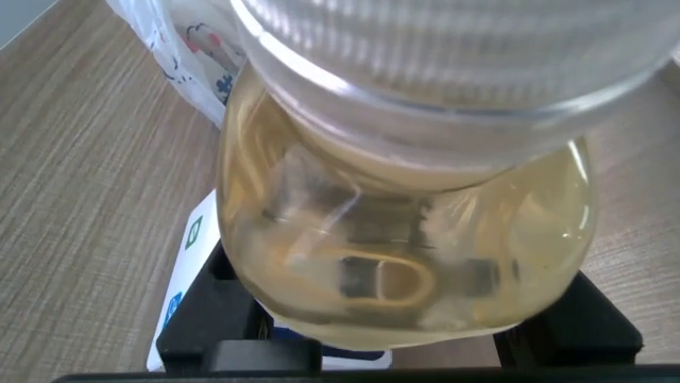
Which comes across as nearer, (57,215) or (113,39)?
(57,215)

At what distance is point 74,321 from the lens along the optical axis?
164 millimetres

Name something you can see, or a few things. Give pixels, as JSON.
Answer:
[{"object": "scanner", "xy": [197, 303]}, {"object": "bottle", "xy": [404, 222]}]

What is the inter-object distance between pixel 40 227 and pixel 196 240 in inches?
3.01

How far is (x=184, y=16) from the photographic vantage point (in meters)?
0.30

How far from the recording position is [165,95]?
10.46 inches

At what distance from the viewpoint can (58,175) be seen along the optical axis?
19.3cm

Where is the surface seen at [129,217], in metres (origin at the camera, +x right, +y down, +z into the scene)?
(-0.124, 0.017, 0.204)

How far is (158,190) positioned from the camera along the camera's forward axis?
0.22 m

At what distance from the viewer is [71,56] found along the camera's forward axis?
0.24 m

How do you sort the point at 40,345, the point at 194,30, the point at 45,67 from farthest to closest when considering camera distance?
the point at 194,30, the point at 45,67, the point at 40,345

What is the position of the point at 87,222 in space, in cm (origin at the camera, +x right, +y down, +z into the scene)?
(-13.8, 1.9, 18.9)

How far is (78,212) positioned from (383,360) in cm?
18.1

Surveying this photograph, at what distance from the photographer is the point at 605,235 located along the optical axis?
0.33 m

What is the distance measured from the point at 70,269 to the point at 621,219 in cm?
42.9

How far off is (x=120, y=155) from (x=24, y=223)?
0.06 meters

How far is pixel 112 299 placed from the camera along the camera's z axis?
178 mm

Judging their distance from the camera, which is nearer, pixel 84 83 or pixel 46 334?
pixel 46 334
